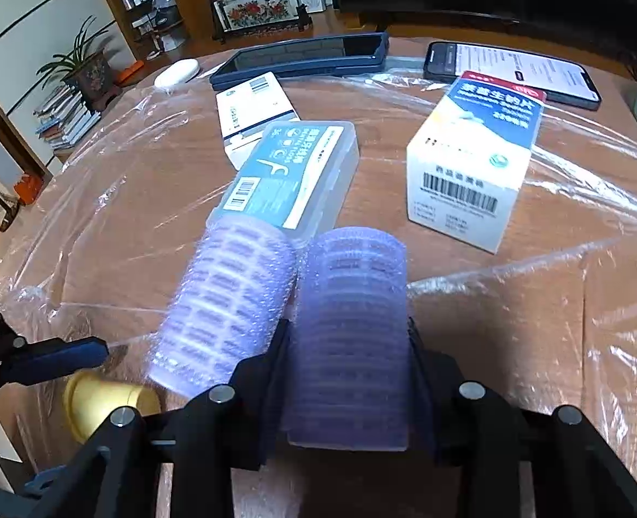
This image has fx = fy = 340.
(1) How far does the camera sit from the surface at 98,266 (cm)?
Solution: 21.3
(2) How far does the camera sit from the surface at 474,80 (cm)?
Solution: 14.4
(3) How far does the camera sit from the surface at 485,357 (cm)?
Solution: 11.9
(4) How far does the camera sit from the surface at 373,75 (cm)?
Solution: 24.1
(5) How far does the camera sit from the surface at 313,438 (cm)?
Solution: 8.4
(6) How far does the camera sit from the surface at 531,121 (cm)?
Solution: 12.2
